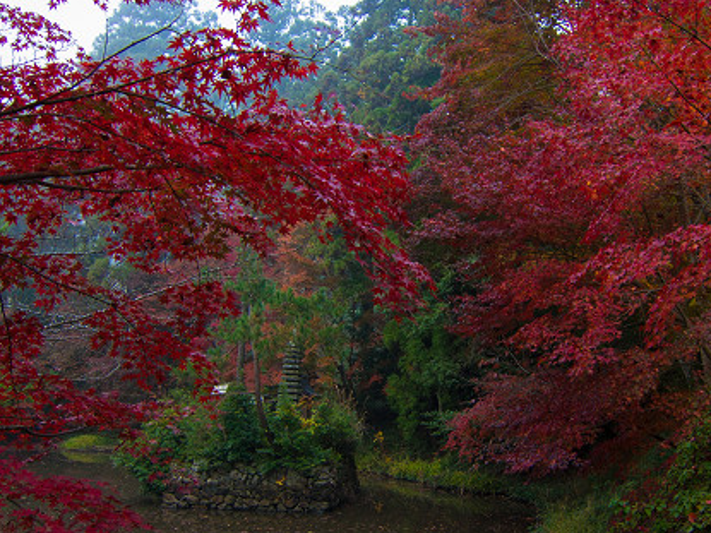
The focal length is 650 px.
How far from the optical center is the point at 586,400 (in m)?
6.60

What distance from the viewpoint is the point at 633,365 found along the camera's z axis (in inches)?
237

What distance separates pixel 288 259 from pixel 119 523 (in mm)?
16221

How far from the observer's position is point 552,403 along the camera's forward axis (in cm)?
701

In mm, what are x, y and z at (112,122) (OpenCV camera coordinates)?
(-973, -576, 2767)

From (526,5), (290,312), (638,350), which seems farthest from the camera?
(290,312)

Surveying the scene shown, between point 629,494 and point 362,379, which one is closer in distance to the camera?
point 629,494

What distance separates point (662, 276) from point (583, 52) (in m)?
2.27

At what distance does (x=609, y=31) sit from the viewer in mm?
4611

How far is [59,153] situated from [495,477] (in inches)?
470

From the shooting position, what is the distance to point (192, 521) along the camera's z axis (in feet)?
36.1

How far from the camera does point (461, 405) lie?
1458 cm

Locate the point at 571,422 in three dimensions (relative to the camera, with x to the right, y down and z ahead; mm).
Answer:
(2335, 1683, 6720)

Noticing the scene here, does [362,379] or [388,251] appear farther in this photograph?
[362,379]

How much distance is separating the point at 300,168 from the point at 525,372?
25.7 feet

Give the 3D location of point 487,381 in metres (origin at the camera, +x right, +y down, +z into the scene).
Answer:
(1.95, 1.69, 9.27)

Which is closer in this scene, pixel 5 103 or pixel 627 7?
pixel 5 103

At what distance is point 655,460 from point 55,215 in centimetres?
655

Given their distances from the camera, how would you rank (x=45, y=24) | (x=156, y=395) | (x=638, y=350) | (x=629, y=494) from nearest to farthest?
(x=45, y=24) < (x=629, y=494) < (x=638, y=350) < (x=156, y=395)

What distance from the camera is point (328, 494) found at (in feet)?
39.2

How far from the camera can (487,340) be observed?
968cm

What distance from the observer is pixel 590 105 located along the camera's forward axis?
513cm

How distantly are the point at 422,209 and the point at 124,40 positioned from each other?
3080 cm
